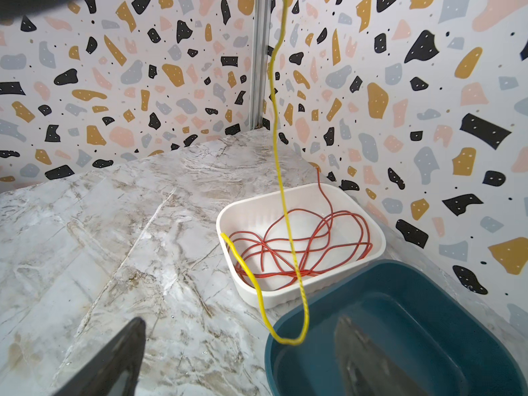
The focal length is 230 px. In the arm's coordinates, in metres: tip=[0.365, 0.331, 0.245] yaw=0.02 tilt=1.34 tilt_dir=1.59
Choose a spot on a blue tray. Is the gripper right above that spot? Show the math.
Blue tray: pixel (411, 276)
Spot straight below the gripper: below the picture
Gap right in the picture ≈ 0.240 m
Gap up in the picture ≈ 0.130 m
Picture right, in the arm's axes = (cos(yaw), sin(yaw)) = (cos(0.02), sin(0.02)) = (1.000, 0.020)
Picture up, in the arm's axes = (-sin(yaw), cos(yaw)) = (-0.020, 1.000)
Move = gap right × picture right + gap up × picture up = 0.240 × (1.000, 0.020) + 0.130 × (-0.020, 1.000) = (0.237, 0.135) m
Target = tip + move = (0.365, 0.331) + (0.237, 0.135) = (0.602, 0.466) m
Distance to move = √(0.237² + 0.135²) = 0.273 m
Lined up (within 0.02 m)? 0.273 ≥ 0.02, so no
